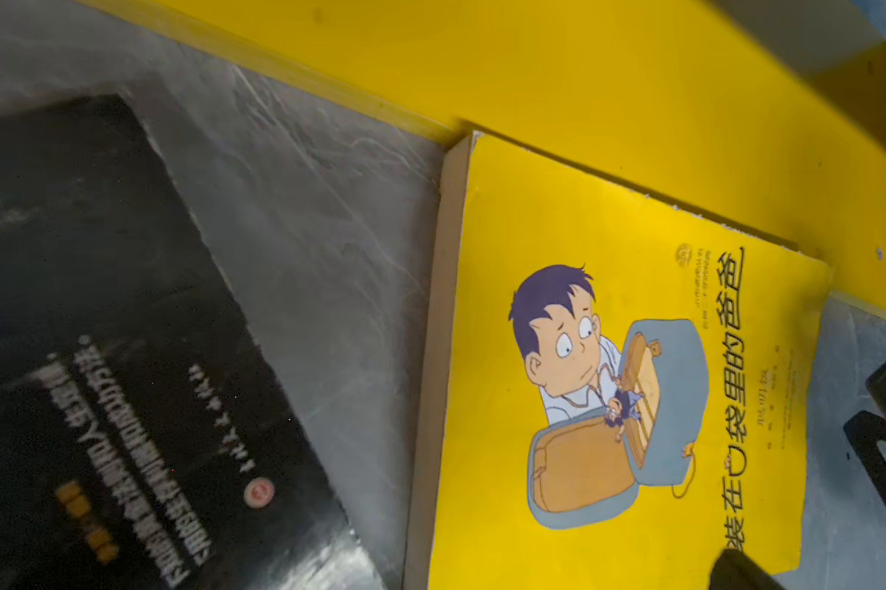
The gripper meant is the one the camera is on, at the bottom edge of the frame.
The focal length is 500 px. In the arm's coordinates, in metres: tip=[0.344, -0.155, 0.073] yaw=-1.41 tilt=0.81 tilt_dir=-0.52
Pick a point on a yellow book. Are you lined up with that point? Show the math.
Yellow book: at (621, 325)
Going straight down, the gripper lands at: (356, 511)
Offset right in the picture ≈ 0.094 m
Offset up in the picture ≈ 0.053 m
Picture right, in the arm's axes = (cos(yaw), sin(yaw)) = (cos(-1.41), sin(-1.41)) = (0.160, -0.987)
Picture up, in the arm's axes = (-sin(yaw), cos(yaw)) = (0.987, 0.160)
Move = offset right × picture right + offset up × picture up = 0.094 × (0.160, -0.987) + 0.053 × (0.987, 0.160) = (0.067, -0.084) m
Target = tip + move = (0.344, -0.155) + (0.067, -0.084) = (0.411, -0.239) m
Distance to move = √(0.067² + (-0.084)²) = 0.107 m
Lined up (within 0.02 m)? 0.107 ≥ 0.02, so no
